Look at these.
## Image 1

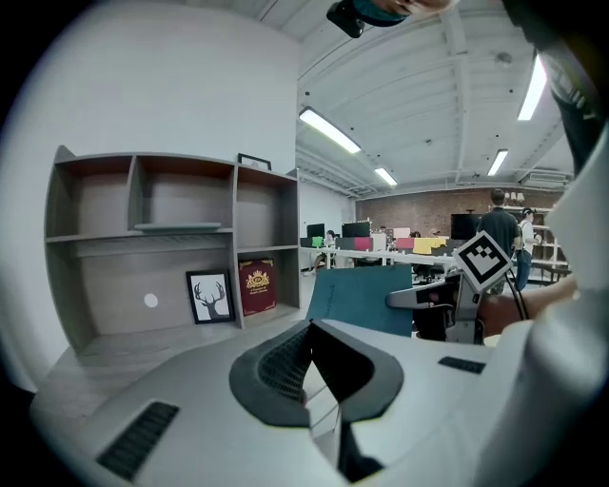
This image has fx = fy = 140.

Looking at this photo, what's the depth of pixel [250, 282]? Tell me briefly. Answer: Estimated at 21.1 inches.
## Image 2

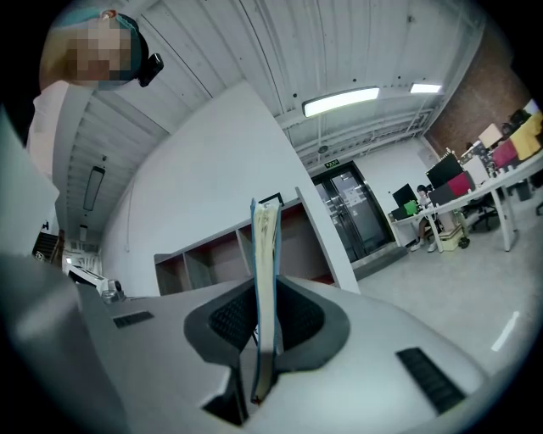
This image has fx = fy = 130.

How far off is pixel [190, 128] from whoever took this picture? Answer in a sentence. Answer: The camera is 40.8 inches from pixel [190, 128].
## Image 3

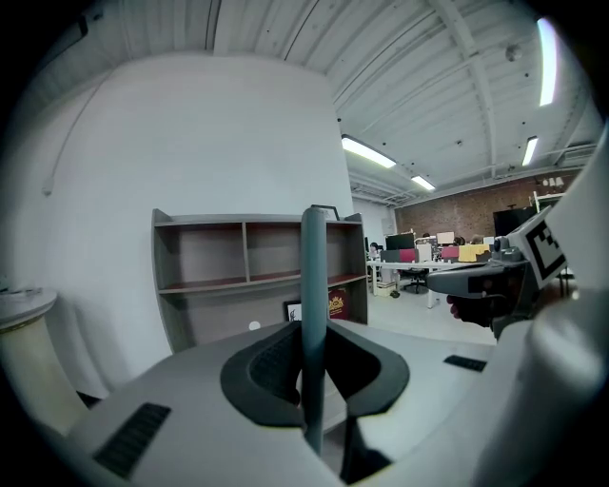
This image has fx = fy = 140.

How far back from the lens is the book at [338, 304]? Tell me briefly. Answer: Somewhere near 28.3 inches.
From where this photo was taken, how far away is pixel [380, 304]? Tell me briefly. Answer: 101.5 inches, roughly.
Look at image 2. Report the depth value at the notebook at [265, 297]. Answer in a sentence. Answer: It's about 3.3 inches away.
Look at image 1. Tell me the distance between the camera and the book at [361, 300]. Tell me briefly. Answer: About 10.0 inches.
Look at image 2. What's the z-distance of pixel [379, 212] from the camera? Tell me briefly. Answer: 108.2 inches, roughly.
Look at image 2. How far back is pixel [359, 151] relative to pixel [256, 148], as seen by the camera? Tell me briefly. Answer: Estimated 84.1 inches.
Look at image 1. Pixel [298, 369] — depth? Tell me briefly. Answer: Approximately 3.2 inches.
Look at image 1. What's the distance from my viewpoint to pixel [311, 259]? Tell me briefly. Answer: Close to 175.2 inches.
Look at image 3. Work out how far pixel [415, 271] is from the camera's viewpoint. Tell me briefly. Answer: 113.5 inches from the camera.
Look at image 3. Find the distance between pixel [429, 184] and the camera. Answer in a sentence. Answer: I'd estimate 114.0 inches.
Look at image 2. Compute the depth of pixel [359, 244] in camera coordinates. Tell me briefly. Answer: Around 109.7 inches.
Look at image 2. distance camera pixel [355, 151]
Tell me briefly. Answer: Maybe 111.6 inches.
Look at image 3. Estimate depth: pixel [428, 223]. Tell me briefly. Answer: About 164.0 inches from the camera.
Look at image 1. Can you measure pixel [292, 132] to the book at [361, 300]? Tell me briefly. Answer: Around 34.6 inches, point to point.
